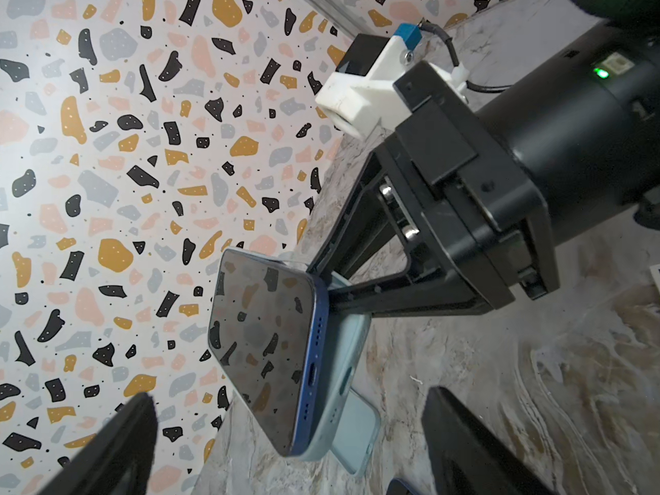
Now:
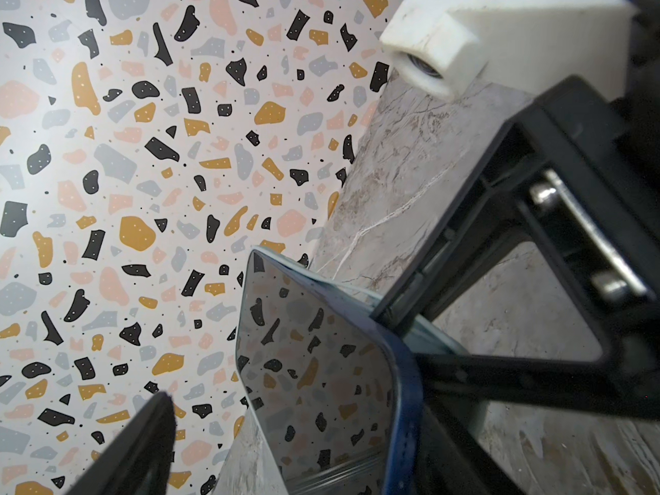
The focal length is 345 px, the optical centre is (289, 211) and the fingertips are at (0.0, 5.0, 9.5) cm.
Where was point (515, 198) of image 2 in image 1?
[375, 193]
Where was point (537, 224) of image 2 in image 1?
[387, 208]
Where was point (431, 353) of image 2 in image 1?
[336, 289]
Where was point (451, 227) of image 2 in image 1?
[347, 212]
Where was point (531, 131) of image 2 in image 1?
[379, 156]
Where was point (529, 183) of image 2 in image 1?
[379, 184]
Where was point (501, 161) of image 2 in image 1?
[370, 173]
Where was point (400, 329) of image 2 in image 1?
[323, 279]
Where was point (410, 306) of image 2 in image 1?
[326, 262]
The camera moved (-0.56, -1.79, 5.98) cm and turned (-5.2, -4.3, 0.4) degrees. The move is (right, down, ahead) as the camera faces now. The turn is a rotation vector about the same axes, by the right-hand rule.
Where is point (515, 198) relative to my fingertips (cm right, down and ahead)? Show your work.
In image 1: (375, 193)
Lens distortion: small
Corrected for the turn = (375, 193) rotated by (5.2, 4.3, -0.4) degrees = (404, 160)
Parallax in x = 404 - 515 = -111 px
Pixels from centre = 404 - 289 = 115 px
Depth = (focal length * move right - pixels from centre * move ahead) / parallax = (345 * (-0.56) - 115 * 5.98) / (-111) = (-193.2 - 687.7) / (-111) = -880.9 / (-111) = 7.9 cm
Right of the camera = (x - centre x) * depth / focal length = (515 - 289) * 7.9 / 345 = 5.2 cm
Down from the camera = (y - centre y) * depth / focal length = (198 - 211) * 7.9 / 345 = -0.3 cm
From the fingertips = (right, down, depth) - fingertips = (5.2, -0.3, 7.9) - (0.0, 5.0, 9.5) = (5.2, -5.3, -1.6) cm
If I closed now, would that point be between the fingertips? no
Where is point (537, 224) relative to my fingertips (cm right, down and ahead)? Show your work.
In image 1: (387, 208)
Lens distortion: small
Corrected for the turn = (387, 208) rotated by (5.2, 4.3, -0.4) degrees = (416, 175)
Parallax in x = 416 - 537 = -121 px
Pixels from centre = 416 - 289 = 127 px
Depth = (focal length * move right - pixels from centre * move ahead) / parallax = (345 * (-0.56) - 127 * 5.98) / (-121) = (-193.2 - 759.46) / (-121) = -952.66 / (-121) = 7.9 cm
Right of the camera = (x - centre x) * depth / focal length = (537 - 289) * 7.9 / 345 = 5.7 cm
Down from the camera = (y - centre y) * depth / focal length = (224 - 211) * 7.9 / 345 = 0.3 cm
From the fingertips = (right, down, depth) - fingertips = (5.7, 0.3, 7.9) - (0.0, 5.0, 9.5) = (5.7, -4.7, -1.6) cm
If I closed now, would that point be between the fingertips? no
